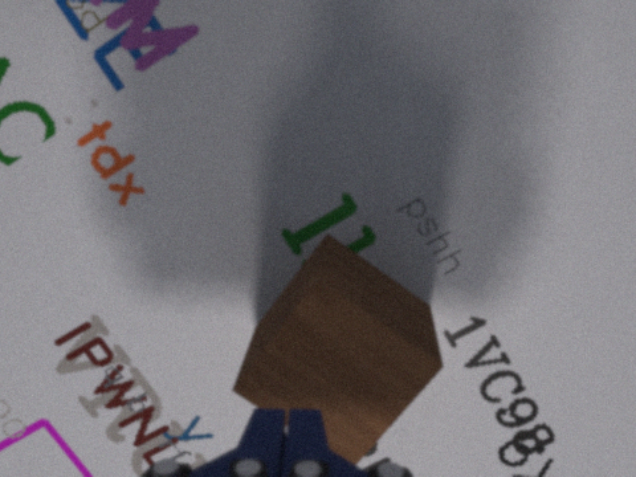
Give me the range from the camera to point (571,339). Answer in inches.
8.1 in
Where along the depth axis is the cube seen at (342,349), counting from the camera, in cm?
17.0 cm
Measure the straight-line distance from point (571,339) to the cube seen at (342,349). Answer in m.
0.078 m
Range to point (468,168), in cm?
19.2 cm
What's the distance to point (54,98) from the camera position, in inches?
7.7 in
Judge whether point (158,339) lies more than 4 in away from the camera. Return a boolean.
True
